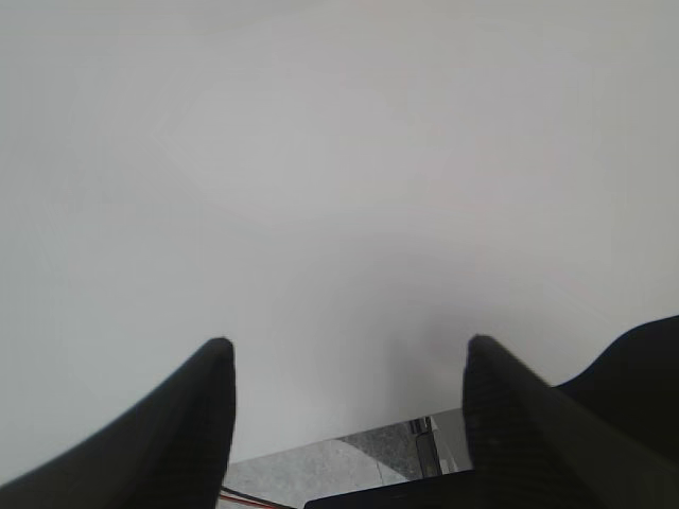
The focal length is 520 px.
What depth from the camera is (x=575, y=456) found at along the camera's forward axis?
7.3cm

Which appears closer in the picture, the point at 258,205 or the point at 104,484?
the point at 104,484

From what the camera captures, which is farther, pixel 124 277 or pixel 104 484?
pixel 124 277

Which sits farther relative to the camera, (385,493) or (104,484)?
(385,493)

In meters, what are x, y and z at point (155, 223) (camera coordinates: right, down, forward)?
(-0.122, -0.010, 0.346)

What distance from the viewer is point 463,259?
13.07 inches

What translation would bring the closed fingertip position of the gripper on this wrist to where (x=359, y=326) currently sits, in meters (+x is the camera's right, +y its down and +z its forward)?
(0.010, 0.025, 0.215)

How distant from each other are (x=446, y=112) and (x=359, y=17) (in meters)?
0.082

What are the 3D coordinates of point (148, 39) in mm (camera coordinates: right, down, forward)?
(-125, -129, 343)

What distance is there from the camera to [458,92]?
0.330 meters

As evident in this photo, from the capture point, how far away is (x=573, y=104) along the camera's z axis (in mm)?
325

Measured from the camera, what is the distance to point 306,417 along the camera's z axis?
0.337 meters

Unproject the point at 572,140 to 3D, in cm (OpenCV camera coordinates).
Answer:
(14.4, -6.0, 32.6)

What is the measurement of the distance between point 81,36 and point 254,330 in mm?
224

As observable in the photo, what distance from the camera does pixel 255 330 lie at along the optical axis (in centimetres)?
34.1

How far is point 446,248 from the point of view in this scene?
1.091 ft

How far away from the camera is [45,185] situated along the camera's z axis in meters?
0.351

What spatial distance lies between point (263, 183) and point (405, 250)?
4.02 inches

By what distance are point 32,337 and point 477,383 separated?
0.341 m

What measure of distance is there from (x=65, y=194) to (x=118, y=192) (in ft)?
0.118

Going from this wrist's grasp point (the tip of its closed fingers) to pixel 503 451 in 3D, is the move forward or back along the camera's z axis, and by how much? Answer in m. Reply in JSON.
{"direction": "back", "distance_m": 0.024}

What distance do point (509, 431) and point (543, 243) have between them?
25.7cm

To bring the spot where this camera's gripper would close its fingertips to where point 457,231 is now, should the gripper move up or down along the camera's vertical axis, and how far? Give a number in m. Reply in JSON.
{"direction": "up", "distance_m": 0.036}

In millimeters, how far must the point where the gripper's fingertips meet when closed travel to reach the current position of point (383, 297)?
216

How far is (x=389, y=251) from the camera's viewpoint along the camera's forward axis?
1.099 feet
